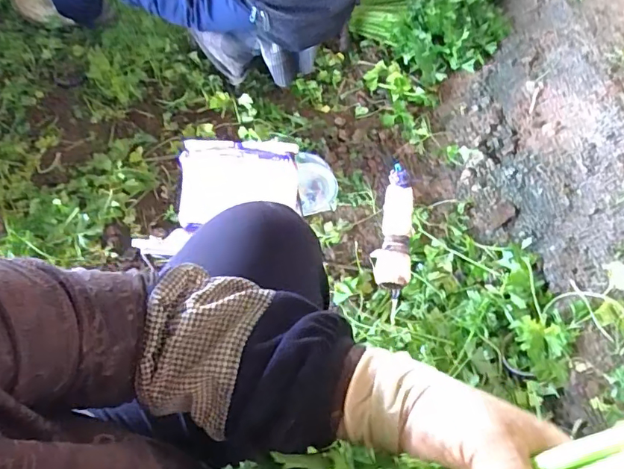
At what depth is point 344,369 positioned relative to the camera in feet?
1.001

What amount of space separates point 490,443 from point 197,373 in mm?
177

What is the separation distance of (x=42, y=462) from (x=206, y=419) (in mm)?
122

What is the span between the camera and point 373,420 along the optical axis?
293mm

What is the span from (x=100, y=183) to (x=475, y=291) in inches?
30.80

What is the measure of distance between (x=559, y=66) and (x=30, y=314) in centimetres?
115.1

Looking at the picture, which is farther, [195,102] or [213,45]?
[195,102]

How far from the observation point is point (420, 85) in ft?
3.986

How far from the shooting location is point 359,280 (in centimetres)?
89.5

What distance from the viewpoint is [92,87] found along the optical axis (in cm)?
121.8

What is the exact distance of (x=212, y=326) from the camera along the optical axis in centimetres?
32.0

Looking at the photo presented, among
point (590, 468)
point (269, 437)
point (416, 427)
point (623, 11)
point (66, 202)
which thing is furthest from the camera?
point (623, 11)

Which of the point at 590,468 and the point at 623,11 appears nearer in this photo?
the point at 590,468

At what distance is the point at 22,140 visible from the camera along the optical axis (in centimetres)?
112.2

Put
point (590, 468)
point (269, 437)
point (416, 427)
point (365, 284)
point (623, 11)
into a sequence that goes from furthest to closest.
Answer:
point (623, 11) > point (365, 284) > point (269, 437) > point (416, 427) > point (590, 468)

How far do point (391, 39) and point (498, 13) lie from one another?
272 millimetres

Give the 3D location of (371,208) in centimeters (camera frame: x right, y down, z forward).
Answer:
(12.4, -5.4, 100.8)

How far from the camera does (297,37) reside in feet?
3.494

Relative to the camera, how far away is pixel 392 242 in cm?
68.9

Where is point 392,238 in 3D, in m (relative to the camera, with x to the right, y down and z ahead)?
(0.116, 0.006, 0.692)

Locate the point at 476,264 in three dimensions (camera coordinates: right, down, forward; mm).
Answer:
(302, 55, 887)

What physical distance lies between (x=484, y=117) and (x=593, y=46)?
0.964 feet

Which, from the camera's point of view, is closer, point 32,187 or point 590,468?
point 590,468
